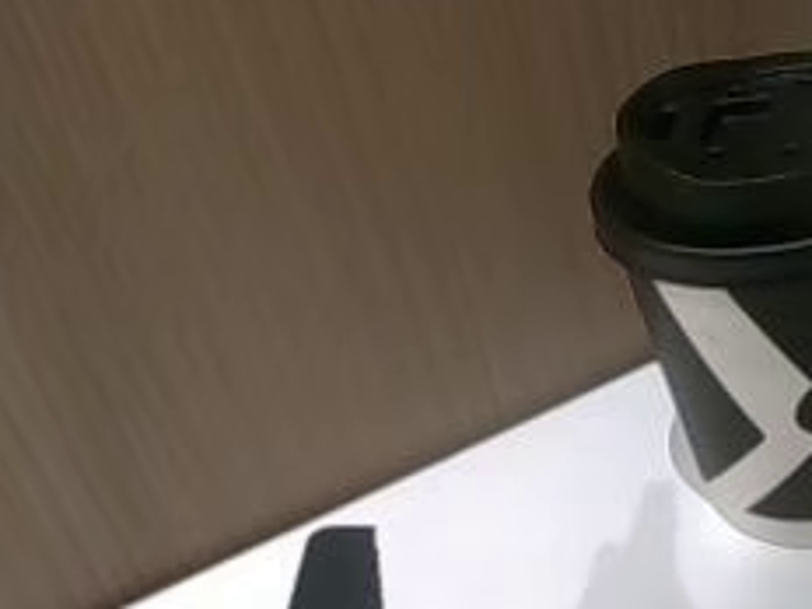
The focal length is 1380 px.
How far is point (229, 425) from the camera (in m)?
0.385
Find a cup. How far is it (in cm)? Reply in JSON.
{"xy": [775, 194], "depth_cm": 29.3}
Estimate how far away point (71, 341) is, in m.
0.356
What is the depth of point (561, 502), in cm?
38.4
